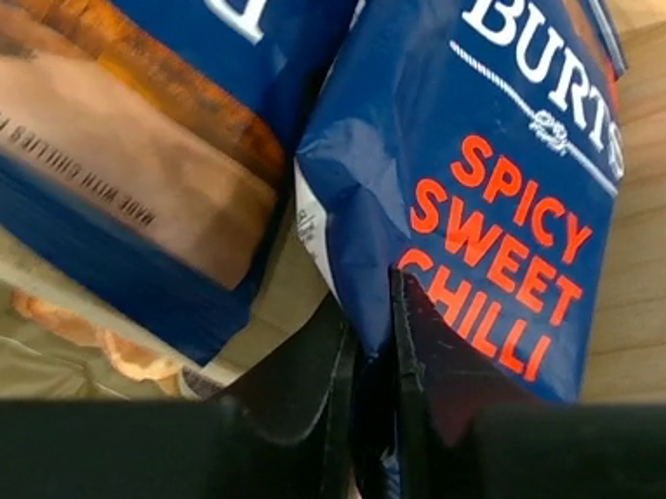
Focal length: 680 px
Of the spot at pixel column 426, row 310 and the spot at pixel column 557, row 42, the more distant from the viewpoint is the spot at pixel column 557, row 42.
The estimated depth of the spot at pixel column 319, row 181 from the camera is 5.0 inches.
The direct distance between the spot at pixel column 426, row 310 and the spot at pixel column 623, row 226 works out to 5.2 inches.
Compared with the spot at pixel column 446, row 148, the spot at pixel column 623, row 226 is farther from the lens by 2.4 inches.
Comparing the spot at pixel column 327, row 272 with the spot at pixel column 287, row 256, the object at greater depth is the spot at pixel column 287, row 256.
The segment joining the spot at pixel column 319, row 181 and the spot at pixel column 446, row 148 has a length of 1.9 inches.
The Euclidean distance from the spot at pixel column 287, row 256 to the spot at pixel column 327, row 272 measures 1.4 inches.
